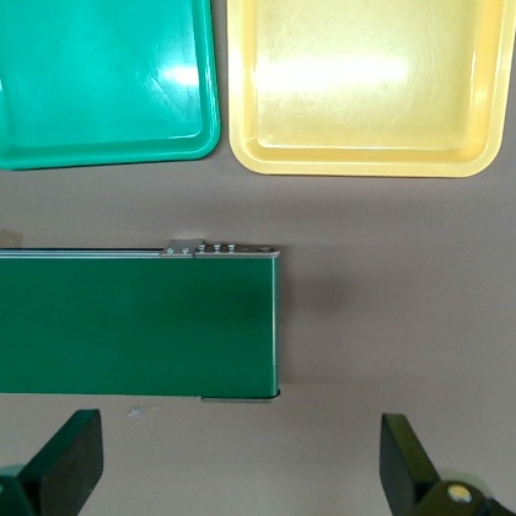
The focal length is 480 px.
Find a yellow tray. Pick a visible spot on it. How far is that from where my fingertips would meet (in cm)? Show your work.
Where the fingertips would meet: pixel (245, 425), depth ≈ 16.4 cm
Yellow tray: pixel (370, 60), depth ≈ 46.9 cm
Forward = object depth - fingertip depth = 46.9 - 16.4 = 30.5 cm
Right of the fingertips ≈ 10.3 cm
Down from the fingertips ≈ -25.0 cm
Total distance = sqrt(forward^2 + right^2 + down^2) = sqrt(30.5^2 + 10.3^2 + (-25.0)^2) = 40.8 cm
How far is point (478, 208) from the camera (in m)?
0.502
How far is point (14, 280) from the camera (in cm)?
46.7
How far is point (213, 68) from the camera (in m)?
0.462
